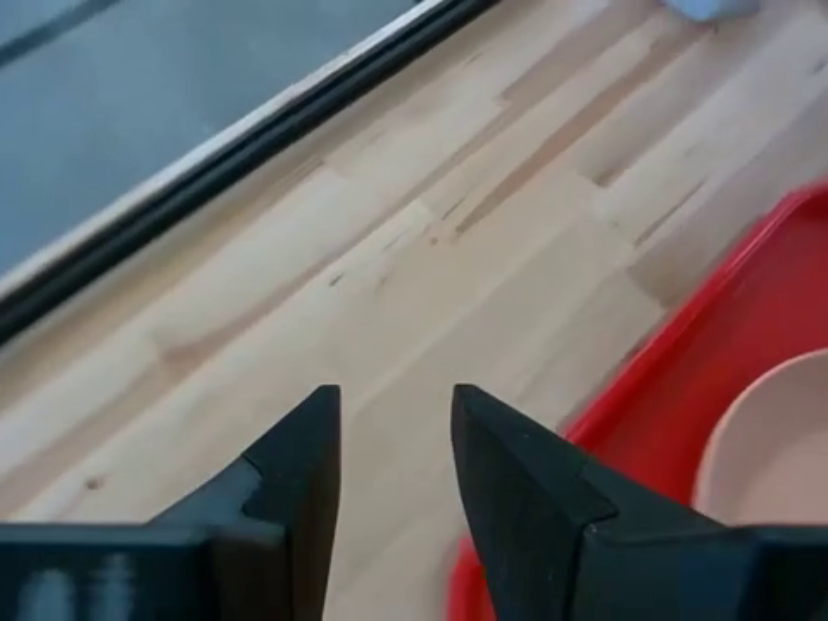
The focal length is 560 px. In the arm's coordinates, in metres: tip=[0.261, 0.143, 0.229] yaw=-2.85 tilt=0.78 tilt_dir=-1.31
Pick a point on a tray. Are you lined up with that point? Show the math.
Tray: at (799, 295)
Where the gripper would land if lowered vertically: (360, 519)
Error right in the image ≈ 0.310 m
Error up in the image ≈ 0.148 m
Image right, in the arm's axes = (cos(yaw), sin(yaw)) = (cos(-2.85), sin(-2.85)) = (-0.958, -0.287)
Image up, in the arm's axes = (-sin(yaw), cos(yaw)) = (0.287, -0.958)
Move = error right × image right + error up × image up = 0.310 × (-0.958, -0.287) + 0.148 × (0.287, -0.958) = (-0.255, -0.231) m
Goal = tip + move = (0.261, 0.143) + (-0.255, -0.231) = (0.006, -0.088) m
Length of the move = √((-0.255)² + (-0.231)²) = 0.344 m
Lined up (within 0.02 m)? 0.344 ≥ 0.02, so no
